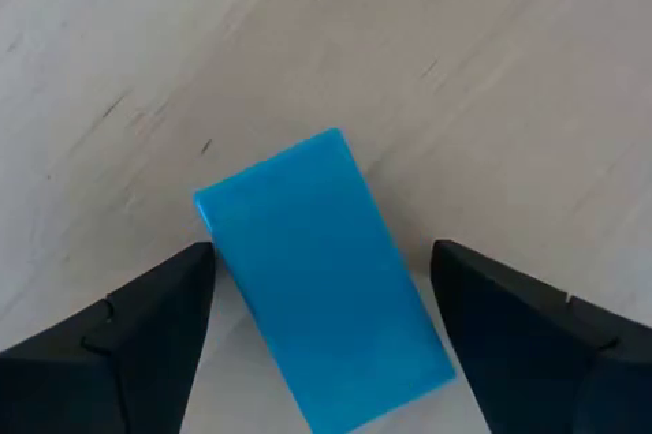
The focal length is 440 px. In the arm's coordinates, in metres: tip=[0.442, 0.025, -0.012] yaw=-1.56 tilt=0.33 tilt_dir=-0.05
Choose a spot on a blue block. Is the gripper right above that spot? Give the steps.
Blue block: at (302, 238)
Spot straight below the gripper: (329, 260)
Offset right in the image ≈ -0.008 m
Offset up in the image ≈ 0.009 m
Image right, in the arm's axes = (cos(yaw), sin(yaw)) = (cos(-1.56), sin(-1.56)) = (0.011, -1.000)
Image up, in the arm's axes = (-sin(yaw), cos(yaw)) = (1.000, 0.011)
Move = offset right * image right + offset up * image up = -0.008 * (0.011, -1.000) + 0.009 * (1.000, 0.011) = (0.009, 0.008) m
Goal = tip + move = (0.442, 0.025) + (0.009, 0.008) = (0.451, 0.033) m
Distance to move = sqrt(0.009^2 + 0.008^2) = 0.012 m
Lined up (within 0.02 m)? 0.012 < 0.02, so yes
